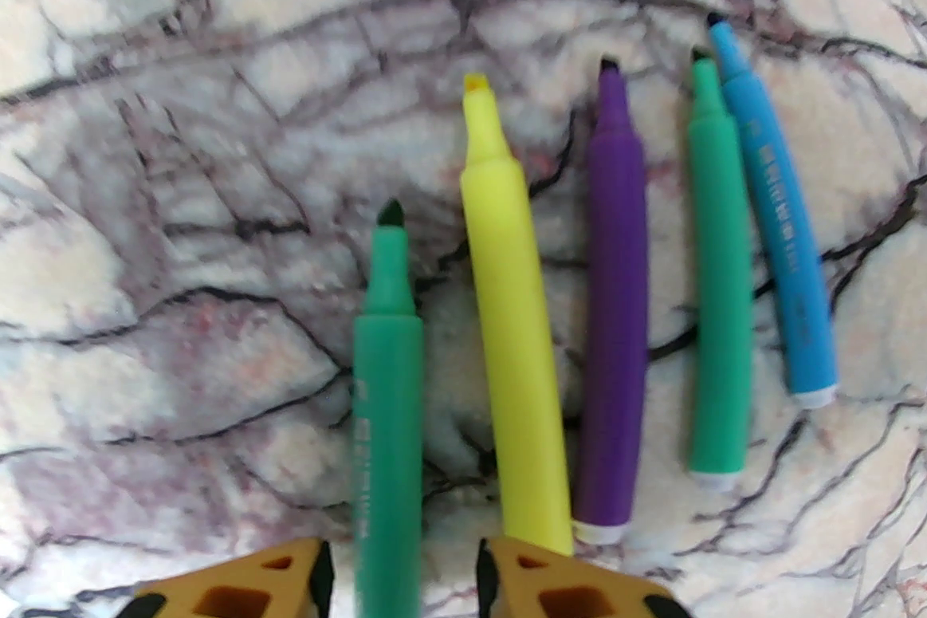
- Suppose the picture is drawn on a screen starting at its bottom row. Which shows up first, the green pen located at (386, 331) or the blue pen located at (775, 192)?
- The green pen.
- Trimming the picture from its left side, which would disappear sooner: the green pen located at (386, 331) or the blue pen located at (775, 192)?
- The green pen.
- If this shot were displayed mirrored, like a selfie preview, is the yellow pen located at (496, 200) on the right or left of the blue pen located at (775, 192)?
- Right.
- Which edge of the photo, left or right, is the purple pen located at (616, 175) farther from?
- Left.
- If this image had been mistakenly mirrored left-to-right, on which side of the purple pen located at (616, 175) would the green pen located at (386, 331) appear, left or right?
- Right.
